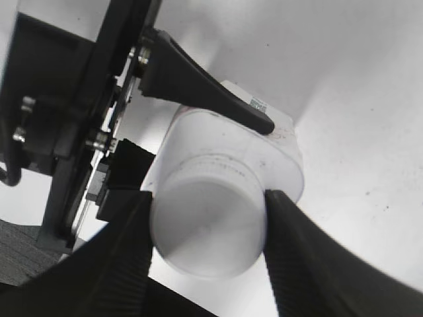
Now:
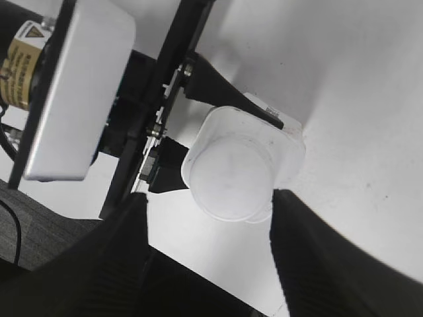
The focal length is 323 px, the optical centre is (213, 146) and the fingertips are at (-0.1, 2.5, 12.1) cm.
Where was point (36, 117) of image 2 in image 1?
out of view
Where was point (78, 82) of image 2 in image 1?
out of view
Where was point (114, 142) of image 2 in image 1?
[40, 159]
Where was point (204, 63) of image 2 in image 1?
[166, 47]
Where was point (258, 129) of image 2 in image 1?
[244, 143]
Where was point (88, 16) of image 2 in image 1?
out of view
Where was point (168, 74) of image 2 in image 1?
[113, 63]
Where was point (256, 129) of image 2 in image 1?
[241, 144]
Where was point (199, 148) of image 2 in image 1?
[163, 170]
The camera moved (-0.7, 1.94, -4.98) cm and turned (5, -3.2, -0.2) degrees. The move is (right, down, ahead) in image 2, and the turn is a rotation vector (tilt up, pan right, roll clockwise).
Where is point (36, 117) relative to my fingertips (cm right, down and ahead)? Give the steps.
In image 1: out of view, so can't triangulate
Estimated depth ≈ 11.7 cm
Right of the camera = (x − centre x) × depth / focal length = (36 − 213) × 11.7 / 323 = -6.4 cm
Down from the camera = (y − centre y) × depth / focal length = (117 − 146) × 11.7 / 323 = -1.1 cm
From the fingertips = (right, down, depth) − fingertips = (-6.4, -1.1, 11.7) − (-0.1, 2.5, 12.1) = (-6.3, -3.6, -0.4) cm
If I closed now, would that point be between the fingertips? no
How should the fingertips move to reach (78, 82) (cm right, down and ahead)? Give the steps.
In image 1: out of view, so can't triangulate
Estimated depth ≈ 11.7 cm
Right of the camera = (x − centre x) × depth / focal length = (78 − 213) × 11.7 / 323 = -4.9 cm
Down from the camera = (y − centre y) × depth / focal length = (82 − 146) × 11.7 / 323 = -2.3 cm
From the fingertips = (right, down, depth) − fingertips = (-4.9, -2.3, 11.7) − (-0.1, 2.5, 12.1) = (-4.8, -4.8, -0.4) cm
If I closed now, would that point be between the fingertips? no
